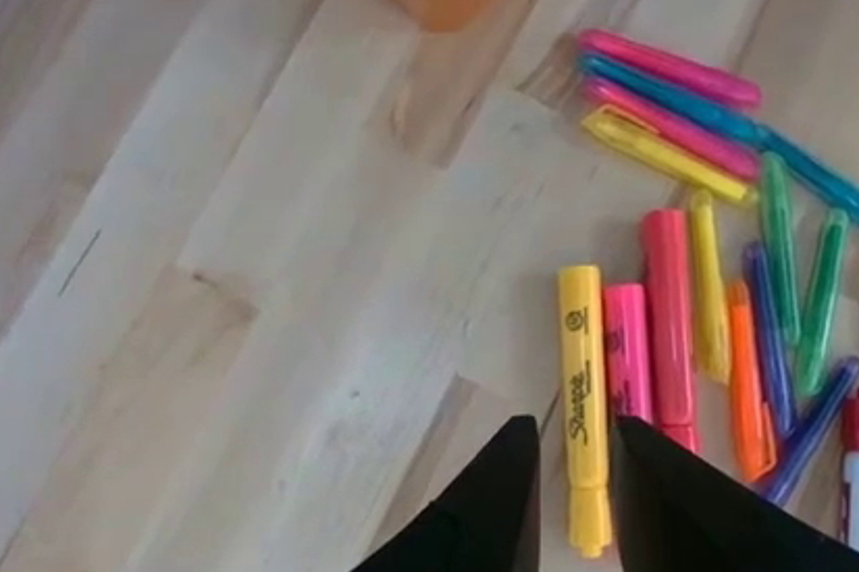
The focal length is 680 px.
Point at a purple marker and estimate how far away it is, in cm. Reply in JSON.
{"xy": [772, 365], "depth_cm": 29.7}
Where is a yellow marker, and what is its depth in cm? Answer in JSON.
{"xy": [579, 277], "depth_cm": 28.6}
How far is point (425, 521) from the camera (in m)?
0.071
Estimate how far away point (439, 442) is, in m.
0.290
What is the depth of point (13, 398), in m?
0.277
